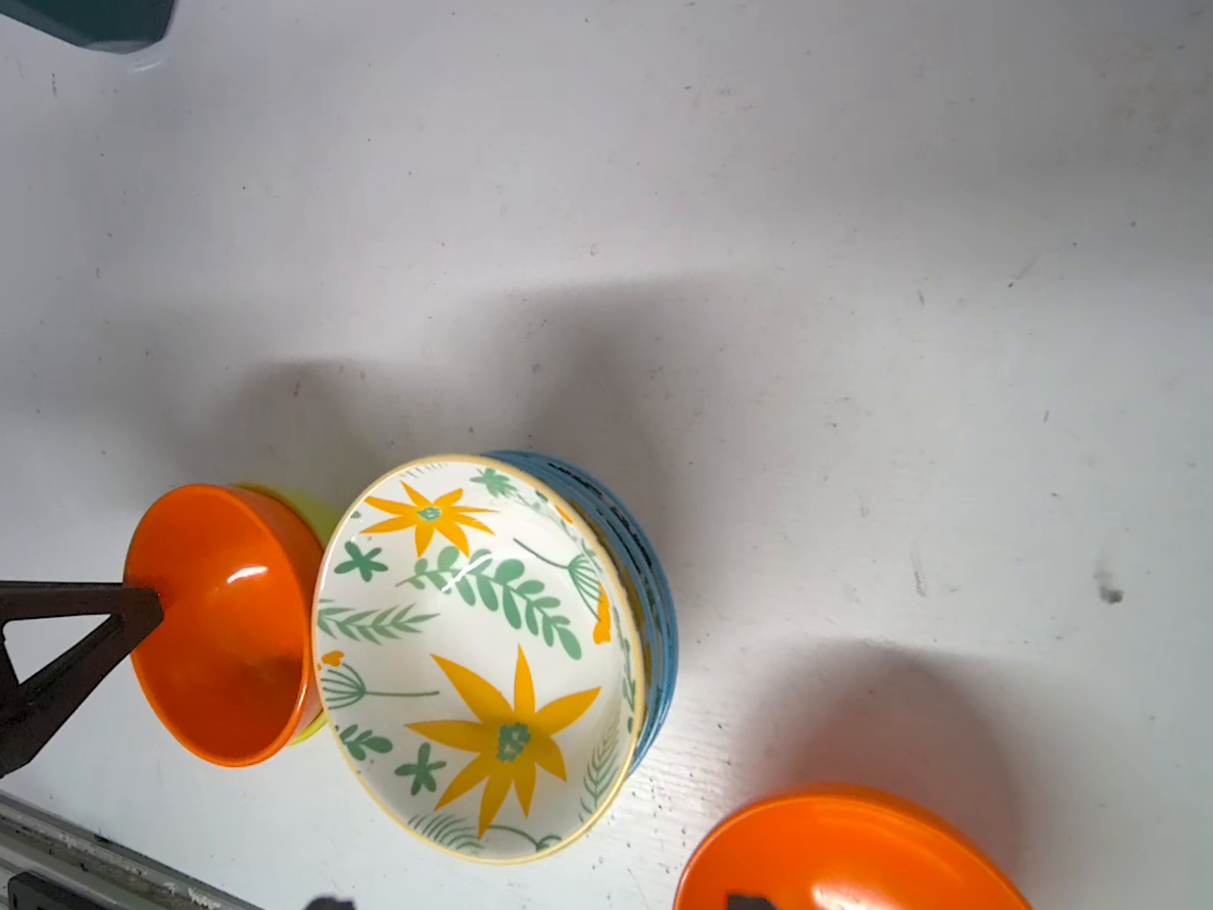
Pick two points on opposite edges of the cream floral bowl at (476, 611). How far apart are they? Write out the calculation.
Real size ≈ 12.1 cm
Edge pixels: (476, 457), (476, 859)
Size in pixels = 859 - 457 = 402 px
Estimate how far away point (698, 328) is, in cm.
26.4
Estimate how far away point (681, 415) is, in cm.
27.0
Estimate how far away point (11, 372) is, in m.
0.45
